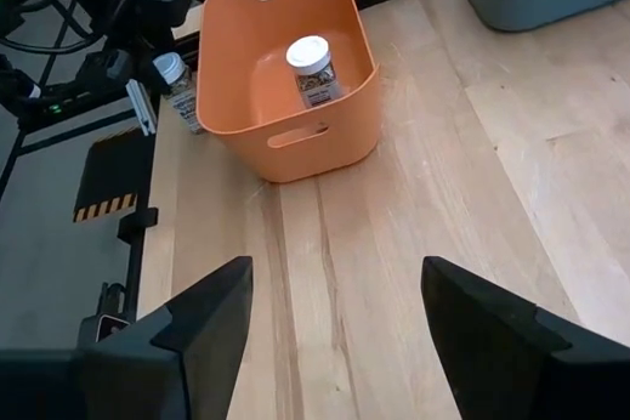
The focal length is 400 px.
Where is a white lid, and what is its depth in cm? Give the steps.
Location: (307, 56)
Opposite edges: (287, 62), (328, 49)
Size in pixels = sqrt((328 - 287)**2 + (62 - 49)**2) = 43 px
Actual size ~ 4.3 cm
Distance = focal length * actual size / size in pixels = 400 * 4.3 / 43 = 40.0 cm
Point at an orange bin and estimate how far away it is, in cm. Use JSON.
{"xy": [251, 106], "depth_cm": 53.5}
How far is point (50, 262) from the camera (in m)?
1.77
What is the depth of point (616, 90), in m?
0.39
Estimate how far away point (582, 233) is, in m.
0.34
